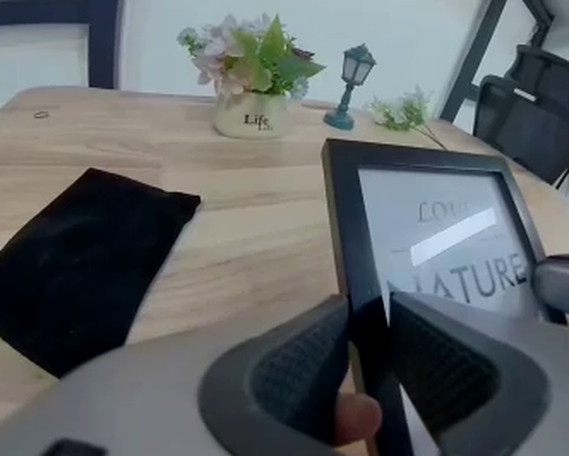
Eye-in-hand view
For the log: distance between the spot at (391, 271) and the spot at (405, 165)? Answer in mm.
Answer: 58 millimetres
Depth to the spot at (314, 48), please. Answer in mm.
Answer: 814 millimetres
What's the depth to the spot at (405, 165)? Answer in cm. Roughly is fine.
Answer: 13 centimetres
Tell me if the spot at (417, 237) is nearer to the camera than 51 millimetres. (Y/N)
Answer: N
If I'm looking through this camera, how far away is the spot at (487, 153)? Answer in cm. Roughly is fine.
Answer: 67 centimetres
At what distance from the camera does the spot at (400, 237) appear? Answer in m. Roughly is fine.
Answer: 0.12 metres
